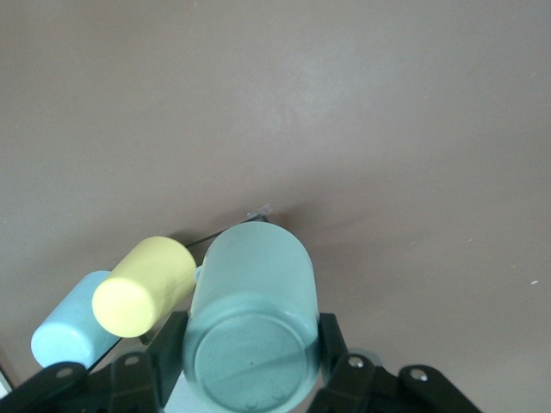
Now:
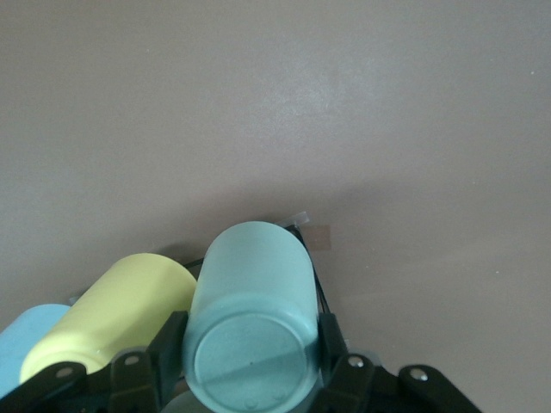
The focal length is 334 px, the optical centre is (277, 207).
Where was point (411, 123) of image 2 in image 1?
[339, 139]
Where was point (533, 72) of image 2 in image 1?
[425, 97]
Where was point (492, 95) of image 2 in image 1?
[397, 115]
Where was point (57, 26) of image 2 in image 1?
[91, 87]
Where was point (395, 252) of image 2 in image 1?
[335, 232]
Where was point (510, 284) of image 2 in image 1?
[423, 252]
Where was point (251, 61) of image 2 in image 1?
[223, 102]
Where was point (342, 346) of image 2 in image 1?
on the gripper
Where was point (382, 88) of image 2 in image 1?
[316, 115]
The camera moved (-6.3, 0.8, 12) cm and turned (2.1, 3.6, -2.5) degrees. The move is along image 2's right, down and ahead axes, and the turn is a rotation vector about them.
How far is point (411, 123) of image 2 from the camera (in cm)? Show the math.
In image 1: (339, 139)
Lens distortion: small
With the camera's turn undone = (339, 139) rotated by (-2.1, -3.6, 2.5) degrees = (320, 155)
Disparity in x = 320 − 411 = -91 px
Pixels from centre = 320 − 277 = 43 px
Depth = (focal length × move right − pixels from centre × move ahead) ÷ disparity = (334 × (-6.3) − 43 × 12) ÷ (-91) = (-2104.2 − 516) ÷ (-91) = -2620.2 ÷ (-91) = 28.8 cm
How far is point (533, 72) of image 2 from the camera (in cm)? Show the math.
In image 1: (425, 97)
Lens distortion: small
With the camera's turn undone = (425, 97) rotated by (-2.1, -3.6, 2.5) degrees = (403, 119)
Disparity in x = 403 − 533 = -130 px
Pixels from centre = 403 − 277 = 126 px
Depth = (focal length × move right − pixels from centre × move ahead) ÷ disparity = (334 × (-6.3) − 126 × 12) ÷ (-130) = (-2104.2 − 1512) ÷ (-130) = -3616.2 ÷ (-130) = 27.8 cm
